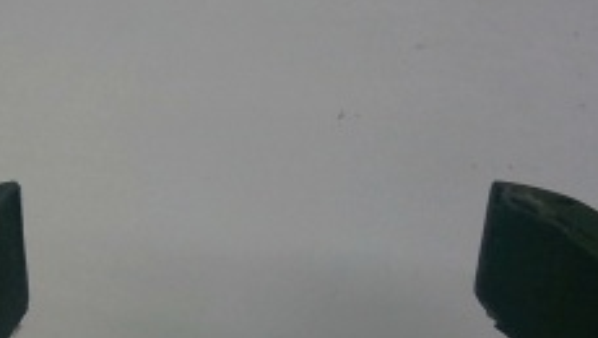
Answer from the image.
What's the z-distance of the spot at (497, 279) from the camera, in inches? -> About 3.9 in.
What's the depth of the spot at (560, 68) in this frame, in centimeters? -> About 24.2 cm.
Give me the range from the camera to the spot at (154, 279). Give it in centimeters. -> About 18.4 cm.
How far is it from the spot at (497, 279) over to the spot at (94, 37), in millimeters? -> About 238 mm.
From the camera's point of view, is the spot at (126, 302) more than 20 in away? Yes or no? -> No.
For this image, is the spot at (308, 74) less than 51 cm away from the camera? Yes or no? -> Yes.
